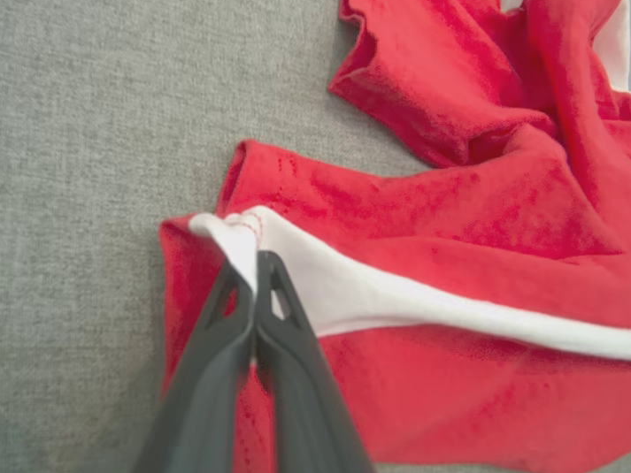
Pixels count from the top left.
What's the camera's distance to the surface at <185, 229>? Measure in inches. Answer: around 4.3 inches
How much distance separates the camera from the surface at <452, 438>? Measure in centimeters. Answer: around 14.4 centimeters
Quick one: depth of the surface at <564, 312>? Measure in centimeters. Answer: around 15.4 centimeters
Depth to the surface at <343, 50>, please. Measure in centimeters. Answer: around 17.3 centimeters
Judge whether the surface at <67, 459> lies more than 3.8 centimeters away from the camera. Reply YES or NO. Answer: YES
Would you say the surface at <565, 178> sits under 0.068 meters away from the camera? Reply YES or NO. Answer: NO
